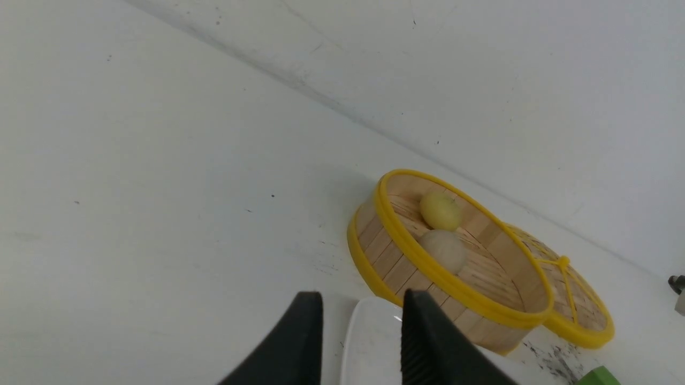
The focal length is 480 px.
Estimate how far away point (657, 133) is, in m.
0.883
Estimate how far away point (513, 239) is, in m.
0.601
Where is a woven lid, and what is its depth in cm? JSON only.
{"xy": [581, 322], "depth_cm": 62.3}
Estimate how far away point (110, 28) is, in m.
0.601
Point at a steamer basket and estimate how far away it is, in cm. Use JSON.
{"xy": [507, 278], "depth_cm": 58.4}
